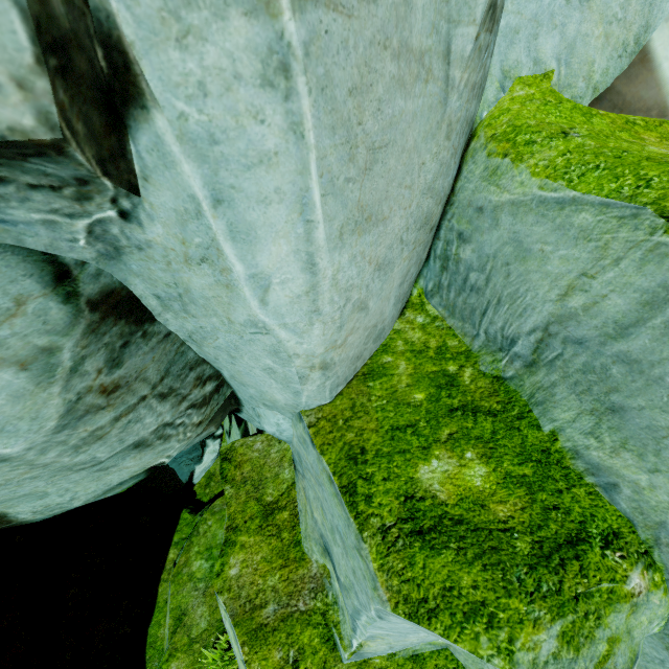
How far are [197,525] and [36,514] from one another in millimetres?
7106

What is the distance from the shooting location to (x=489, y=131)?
1.41 m

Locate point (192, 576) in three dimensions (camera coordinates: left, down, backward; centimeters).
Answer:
(284, 484, -670)

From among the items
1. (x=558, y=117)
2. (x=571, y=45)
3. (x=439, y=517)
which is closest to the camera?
(x=439, y=517)

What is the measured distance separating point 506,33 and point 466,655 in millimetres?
3037

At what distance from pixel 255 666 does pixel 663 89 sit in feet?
11.2

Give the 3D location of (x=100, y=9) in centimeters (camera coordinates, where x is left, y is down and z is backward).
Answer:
(41, -58, -59)

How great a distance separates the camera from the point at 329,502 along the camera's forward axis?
1500 mm

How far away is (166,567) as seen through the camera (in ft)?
22.9

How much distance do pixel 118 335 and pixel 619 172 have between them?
1.71 m

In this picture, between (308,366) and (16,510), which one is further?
(16,510)

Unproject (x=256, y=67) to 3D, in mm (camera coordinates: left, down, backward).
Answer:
(160, -548, -687)

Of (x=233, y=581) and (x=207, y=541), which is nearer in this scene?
(x=233, y=581)

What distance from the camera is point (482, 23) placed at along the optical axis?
3.48 ft

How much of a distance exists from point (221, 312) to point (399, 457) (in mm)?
897

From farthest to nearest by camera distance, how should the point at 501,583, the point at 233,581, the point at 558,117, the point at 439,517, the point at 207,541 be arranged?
the point at 207,541 > the point at 233,581 > the point at 558,117 > the point at 439,517 > the point at 501,583

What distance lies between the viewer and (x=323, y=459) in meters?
1.43

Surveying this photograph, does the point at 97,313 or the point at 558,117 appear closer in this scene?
the point at 97,313

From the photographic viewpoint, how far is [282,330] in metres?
1.14

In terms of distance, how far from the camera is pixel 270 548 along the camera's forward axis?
2164 mm

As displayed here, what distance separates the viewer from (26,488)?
1.23 m

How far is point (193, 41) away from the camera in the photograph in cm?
64

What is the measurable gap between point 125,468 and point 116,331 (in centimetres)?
73
